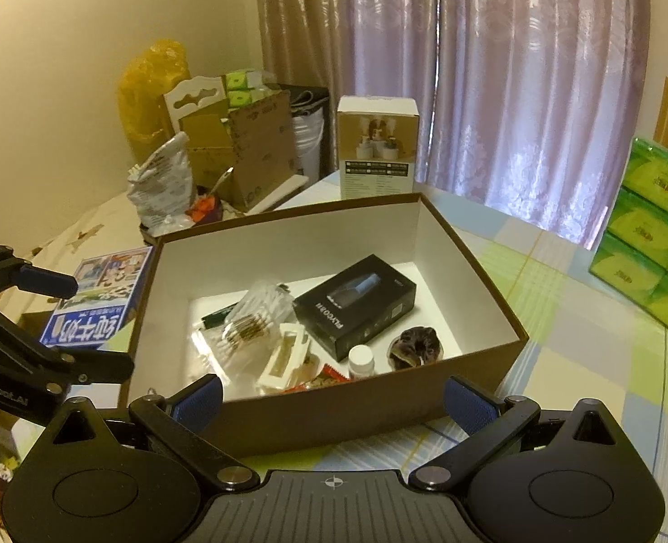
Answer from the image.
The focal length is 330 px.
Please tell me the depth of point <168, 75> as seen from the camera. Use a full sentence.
The depth of point <168, 75> is 113.2 cm.

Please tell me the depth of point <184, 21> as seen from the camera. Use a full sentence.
The depth of point <184, 21> is 119.3 cm.

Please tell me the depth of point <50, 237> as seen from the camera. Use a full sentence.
The depth of point <50, 237> is 117.4 cm.

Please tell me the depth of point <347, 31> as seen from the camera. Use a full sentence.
The depth of point <347, 31> is 123.2 cm.

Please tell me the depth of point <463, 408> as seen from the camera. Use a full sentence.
The depth of point <463, 408> is 10.8 cm.

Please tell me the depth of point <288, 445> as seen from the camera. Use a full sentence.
The depth of point <288, 445> is 29.5 cm.

